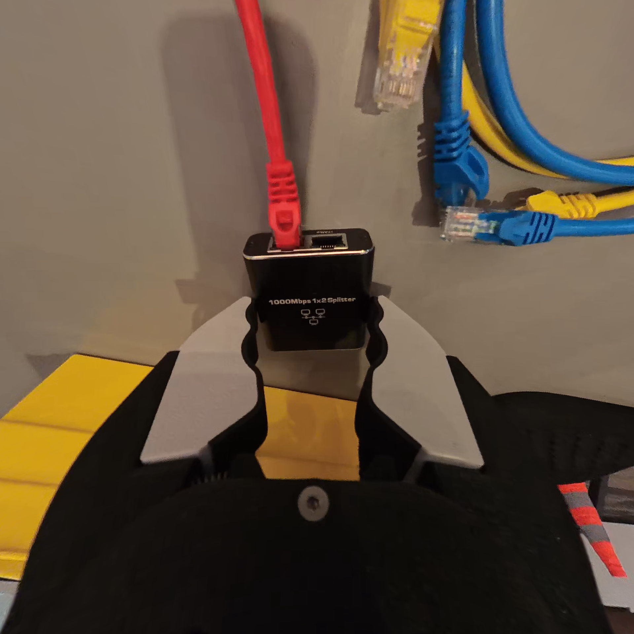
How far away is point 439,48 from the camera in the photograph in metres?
0.074

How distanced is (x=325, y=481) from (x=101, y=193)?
13.6 centimetres

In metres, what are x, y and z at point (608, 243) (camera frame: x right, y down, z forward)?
(0.131, -0.033, 0.120)

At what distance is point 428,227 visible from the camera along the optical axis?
11.7 cm

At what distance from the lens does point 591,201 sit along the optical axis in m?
0.100

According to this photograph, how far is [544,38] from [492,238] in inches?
2.22

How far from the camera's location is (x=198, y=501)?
49mm

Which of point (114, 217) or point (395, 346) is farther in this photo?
point (114, 217)

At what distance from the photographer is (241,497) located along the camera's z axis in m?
0.050

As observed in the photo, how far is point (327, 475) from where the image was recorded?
15.9 centimetres

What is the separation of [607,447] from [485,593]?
27.8 cm

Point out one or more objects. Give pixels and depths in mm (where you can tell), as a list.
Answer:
- yellow-booted plug (401, 68): 69 mm
- red cord (271, 137)
- yellow bin (61, 429): 140 mm
- clear plug (459, 223)
- grey table (120, 171): 104 mm

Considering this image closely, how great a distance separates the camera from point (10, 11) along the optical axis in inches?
3.00

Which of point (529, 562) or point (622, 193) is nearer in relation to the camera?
point (529, 562)

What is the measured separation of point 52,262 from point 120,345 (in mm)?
62

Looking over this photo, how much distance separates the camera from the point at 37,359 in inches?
7.28

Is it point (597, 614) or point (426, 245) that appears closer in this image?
point (597, 614)

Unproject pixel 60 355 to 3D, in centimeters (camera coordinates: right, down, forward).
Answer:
(-17.4, 2.6, 18.1)
